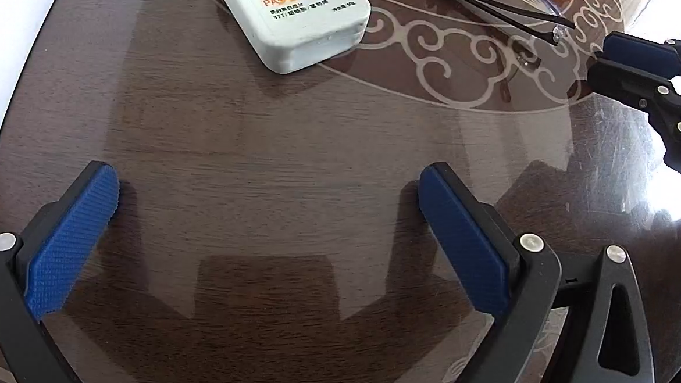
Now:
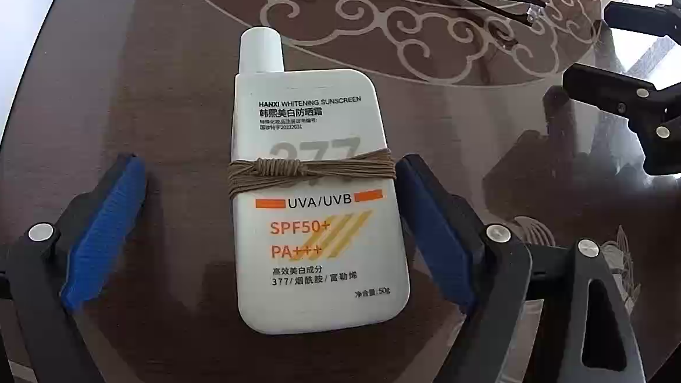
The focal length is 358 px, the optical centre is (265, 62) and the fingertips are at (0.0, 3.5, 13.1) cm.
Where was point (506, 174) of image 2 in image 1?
[519, 207]
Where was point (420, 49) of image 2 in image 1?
[441, 68]
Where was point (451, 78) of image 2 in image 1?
[471, 102]
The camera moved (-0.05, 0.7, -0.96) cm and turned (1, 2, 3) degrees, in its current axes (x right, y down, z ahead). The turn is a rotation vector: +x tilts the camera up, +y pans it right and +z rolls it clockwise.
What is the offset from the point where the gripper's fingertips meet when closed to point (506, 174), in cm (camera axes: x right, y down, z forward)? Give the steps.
In image 1: (519, 207)
Lens distortion: too large to triangulate
Estimated depth ≈ 11.5 cm
Right of the camera ≈ 9.7 cm
Down from the camera ≈ 4.5 cm
From the fingertips = (right, down, depth) - fingertips = (9.7, 4.5, 11.5) - (0.0, 3.5, 13.1) = (9.7, 1.0, -1.6) cm
Would closing now pinch that exact spot? no
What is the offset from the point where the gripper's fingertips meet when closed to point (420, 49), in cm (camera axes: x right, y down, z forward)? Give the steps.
In image 1: (441, 68)
Lens distortion: large, but it mostly cancels out here
With the camera's turn undone = (441, 68) rotated by (-1, -2, -3) degrees = (426, 65)
Shift in y = 65 - 49 = 16 px
Pixels from centre = 65 - 62 = 3 px
Depth = (focal length · move down - pixels from centre · move ahead) / shift = (358 · 0.7 - 3 · (-0.96)) / 16 = (250.6 - (-2.88)) / 16 = 253.48 / 16 = 15.8 cm
Right of the camera ≈ 7.4 cm
Down from the camera ≈ -0.6 cm
From the fingertips = (right, down, depth) - fingertips = (7.4, -0.6, 15.8) - (0.0, 3.5, 13.1) = (7.4, -4.1, 2.7) cm
Would closing now pinch that exact spot? no
